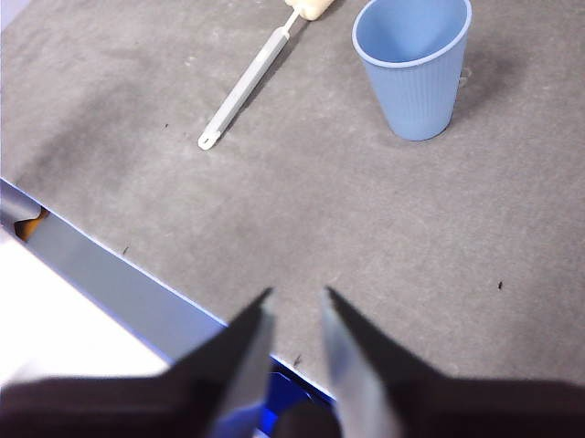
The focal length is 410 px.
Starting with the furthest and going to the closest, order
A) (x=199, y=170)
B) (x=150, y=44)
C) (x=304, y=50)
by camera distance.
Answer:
(x=150, y=44), (x=304, y=50), (x=199, y=170)

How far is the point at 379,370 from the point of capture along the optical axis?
8.2cm

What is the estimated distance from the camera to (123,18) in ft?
2.030

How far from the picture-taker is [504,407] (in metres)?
0.054

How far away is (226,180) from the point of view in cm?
42.4

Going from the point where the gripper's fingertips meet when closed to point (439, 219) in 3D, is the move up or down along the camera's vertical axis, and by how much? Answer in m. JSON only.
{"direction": "up", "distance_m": 0.024}

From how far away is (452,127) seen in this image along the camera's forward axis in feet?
1.208

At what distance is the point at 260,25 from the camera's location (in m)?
0.513

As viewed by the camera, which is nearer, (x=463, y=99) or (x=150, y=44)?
(x=463, y=99)

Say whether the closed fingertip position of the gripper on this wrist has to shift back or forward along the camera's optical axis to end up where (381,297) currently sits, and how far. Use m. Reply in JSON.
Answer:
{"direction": "forward", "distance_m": 0.190}

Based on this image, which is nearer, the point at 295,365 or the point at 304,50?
the point at 295,365

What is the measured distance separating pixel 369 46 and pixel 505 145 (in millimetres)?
140

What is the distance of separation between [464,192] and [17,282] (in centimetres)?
46.2

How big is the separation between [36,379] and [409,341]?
1.130ft

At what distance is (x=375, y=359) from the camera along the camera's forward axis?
3.40 inches

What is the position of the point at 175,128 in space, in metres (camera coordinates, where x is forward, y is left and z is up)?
(0.480, 0.144, 0.104)

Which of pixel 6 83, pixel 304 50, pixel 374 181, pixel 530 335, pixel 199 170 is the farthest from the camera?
pixel 6 83

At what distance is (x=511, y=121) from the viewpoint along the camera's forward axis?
353 mm

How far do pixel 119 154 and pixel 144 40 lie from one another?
0.192 metres

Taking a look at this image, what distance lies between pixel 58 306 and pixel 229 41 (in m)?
0.361

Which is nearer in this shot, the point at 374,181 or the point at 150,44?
the point at 374,181

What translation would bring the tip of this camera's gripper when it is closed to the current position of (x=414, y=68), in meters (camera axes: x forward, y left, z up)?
(0.148, -0.078, 0.127)

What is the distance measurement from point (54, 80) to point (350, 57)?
1.457 feet

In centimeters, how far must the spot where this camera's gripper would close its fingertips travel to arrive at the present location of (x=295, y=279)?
22.1

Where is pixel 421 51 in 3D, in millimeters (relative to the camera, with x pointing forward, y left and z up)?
(352, -104, 142)

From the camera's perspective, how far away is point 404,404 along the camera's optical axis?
6.2 centimetres

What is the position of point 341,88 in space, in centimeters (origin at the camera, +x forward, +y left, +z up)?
(42.8, -4.3, 13.5)
